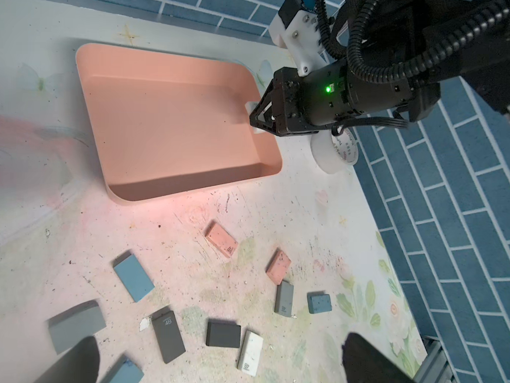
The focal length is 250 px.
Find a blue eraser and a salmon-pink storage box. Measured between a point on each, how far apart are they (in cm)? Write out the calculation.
Blue eraser: pixel (134, 277), depth ≈ 27.6 cm
Salmon-pink storage box: pixel (175, 138), depth ≈ 35.9 cm
Gap in the image plane ≈ 16.5 cm
Depth gap = 35.9 − 27.6 = 8.3 cm
Straight-line distance = √(gap in the image plane² + depth gap²) = √(16.5² + 8.3²) = 18.5 cm
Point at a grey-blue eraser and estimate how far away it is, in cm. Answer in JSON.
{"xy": [79, 322], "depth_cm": 24.1}
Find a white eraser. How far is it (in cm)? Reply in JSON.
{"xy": [249, 357], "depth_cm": 32.2}
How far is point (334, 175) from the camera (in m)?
0.55
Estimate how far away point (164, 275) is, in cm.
30.2
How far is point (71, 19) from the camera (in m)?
0.33
